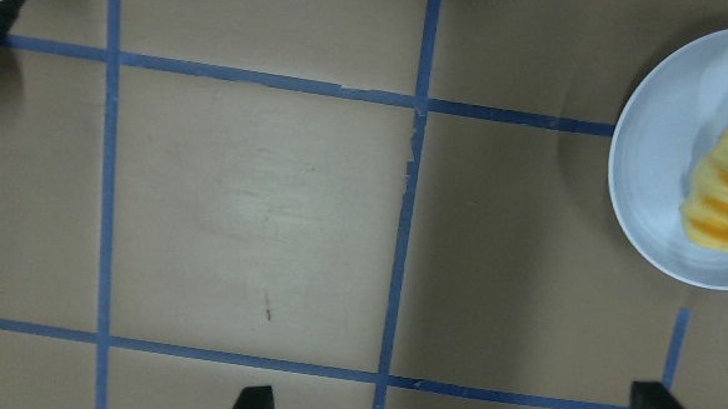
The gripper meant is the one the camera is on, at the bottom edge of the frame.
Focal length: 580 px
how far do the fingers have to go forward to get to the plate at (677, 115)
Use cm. 29.9 cm
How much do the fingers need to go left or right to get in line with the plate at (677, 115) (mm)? 196 mm to the right
